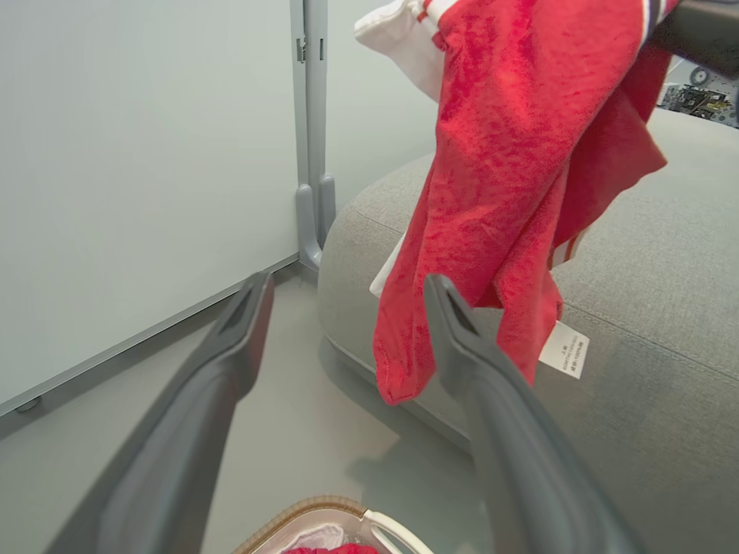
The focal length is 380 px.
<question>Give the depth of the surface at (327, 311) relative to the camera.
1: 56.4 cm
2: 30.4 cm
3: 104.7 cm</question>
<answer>1</answer>
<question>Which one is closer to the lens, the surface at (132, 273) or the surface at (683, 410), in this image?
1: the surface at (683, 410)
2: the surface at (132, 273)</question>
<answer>1</answer>
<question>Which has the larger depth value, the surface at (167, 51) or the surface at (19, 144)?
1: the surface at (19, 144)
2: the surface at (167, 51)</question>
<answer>2</answer>
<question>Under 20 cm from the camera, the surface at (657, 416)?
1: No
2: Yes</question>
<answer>1</answer>
